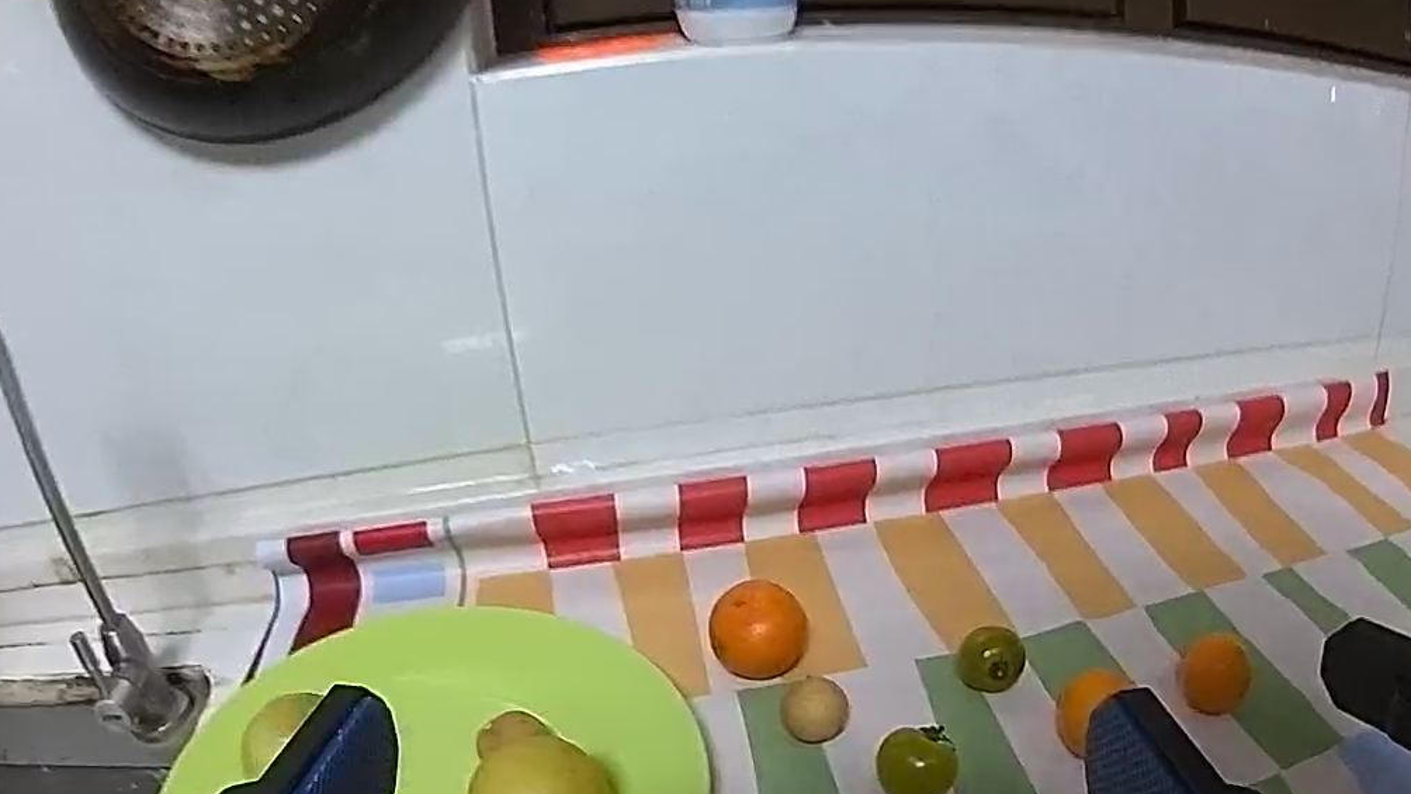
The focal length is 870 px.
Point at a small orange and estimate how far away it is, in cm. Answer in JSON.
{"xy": [753, 623], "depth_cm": 34.8}
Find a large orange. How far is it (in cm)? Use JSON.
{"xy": [1067, 717], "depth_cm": 29.9}
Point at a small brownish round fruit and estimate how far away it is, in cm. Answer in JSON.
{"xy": [817, 704], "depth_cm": 31.7}
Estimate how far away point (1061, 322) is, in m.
0.454
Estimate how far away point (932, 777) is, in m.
0.284
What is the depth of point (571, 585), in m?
0.427
